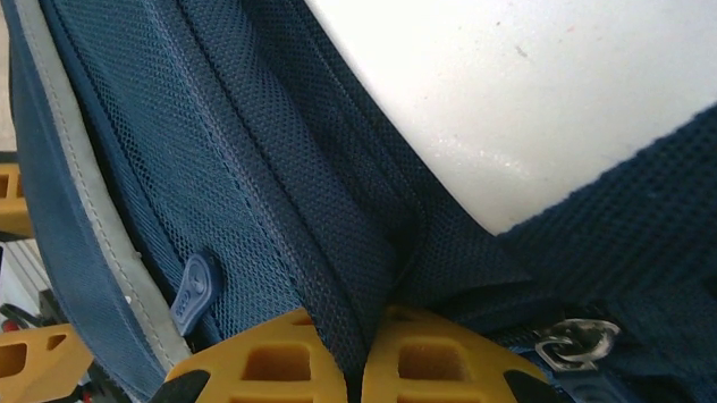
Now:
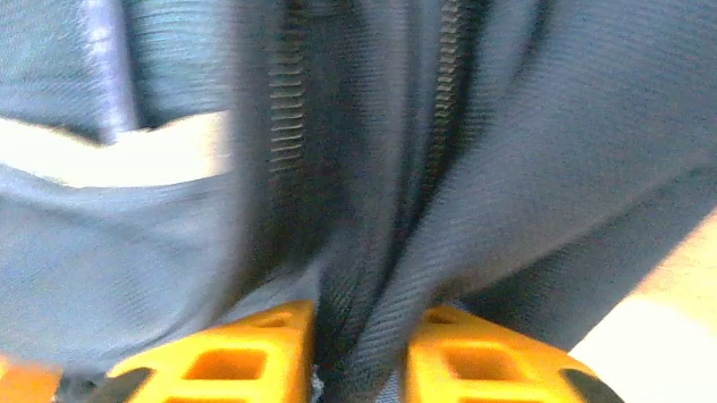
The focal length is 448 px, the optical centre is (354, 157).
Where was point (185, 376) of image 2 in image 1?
on the gripper
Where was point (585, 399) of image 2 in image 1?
on the gripper
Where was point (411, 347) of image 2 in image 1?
on the gripper
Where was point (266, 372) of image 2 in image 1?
on the gripper
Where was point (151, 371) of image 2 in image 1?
on the gripper
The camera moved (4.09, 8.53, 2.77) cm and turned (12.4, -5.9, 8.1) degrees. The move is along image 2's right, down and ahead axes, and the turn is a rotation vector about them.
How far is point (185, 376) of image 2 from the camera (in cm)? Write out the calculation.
Same point in image 1: it moves with the camera, so can't triangulate
Depth ~ 6.3 cm
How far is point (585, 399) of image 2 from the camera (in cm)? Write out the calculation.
Same point in image 1: it moves with the camera, so can't triangulate
Depth ~ 5.7 cm
